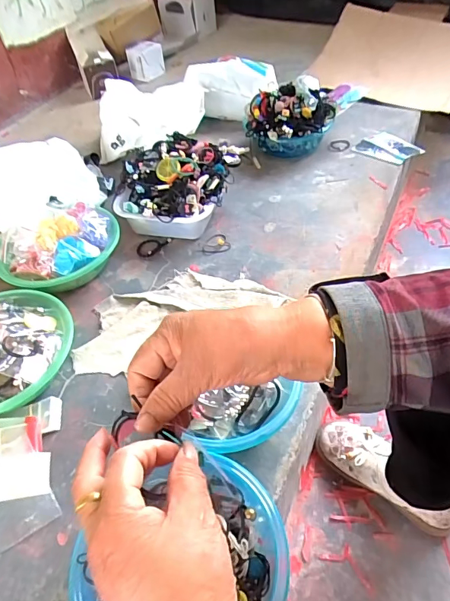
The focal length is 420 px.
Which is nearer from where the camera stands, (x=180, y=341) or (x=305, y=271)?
(x=180, y=341)

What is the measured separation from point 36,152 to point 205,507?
3.515ft

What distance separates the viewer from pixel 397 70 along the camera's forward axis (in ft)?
4.866

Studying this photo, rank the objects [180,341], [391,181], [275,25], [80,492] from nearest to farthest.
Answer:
[80,492], [180,341], [391,181], [275,25]

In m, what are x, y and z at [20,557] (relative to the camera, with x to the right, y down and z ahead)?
(-0.252, 0.317, 0.524)

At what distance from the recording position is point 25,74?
1478 mm

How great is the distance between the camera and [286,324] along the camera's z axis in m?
0.279

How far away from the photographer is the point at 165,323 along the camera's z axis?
295 mm

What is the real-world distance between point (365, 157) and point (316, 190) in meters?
0.206

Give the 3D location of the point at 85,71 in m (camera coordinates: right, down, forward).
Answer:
(-0.491, -0.807, 1.497)

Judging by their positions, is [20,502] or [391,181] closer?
[20,502]

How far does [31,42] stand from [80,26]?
9.50 inches

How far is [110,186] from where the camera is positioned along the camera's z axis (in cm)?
104.4

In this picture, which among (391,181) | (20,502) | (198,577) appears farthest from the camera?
(391,181)

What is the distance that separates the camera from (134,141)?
1.131 m

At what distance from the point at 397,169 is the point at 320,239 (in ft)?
1.054

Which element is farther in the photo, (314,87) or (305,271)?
(314,87)

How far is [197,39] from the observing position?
2.012 meters

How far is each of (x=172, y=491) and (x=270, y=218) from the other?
30.57 inches

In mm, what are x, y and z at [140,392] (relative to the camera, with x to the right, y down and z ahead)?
(-58, 63, 290)

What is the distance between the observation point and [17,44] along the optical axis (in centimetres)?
143.5

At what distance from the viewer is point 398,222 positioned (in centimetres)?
118.7

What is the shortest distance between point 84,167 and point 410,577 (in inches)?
42.43
